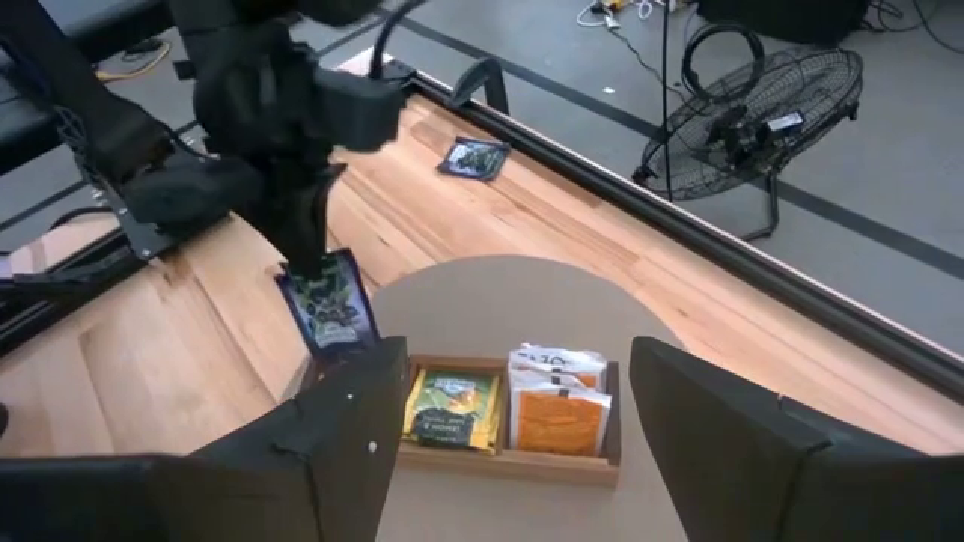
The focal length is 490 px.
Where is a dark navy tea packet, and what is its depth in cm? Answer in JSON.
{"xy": [327, 307], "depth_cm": 34.1}
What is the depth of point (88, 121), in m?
0.46
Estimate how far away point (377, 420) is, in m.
0.08
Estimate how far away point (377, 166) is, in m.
0.64
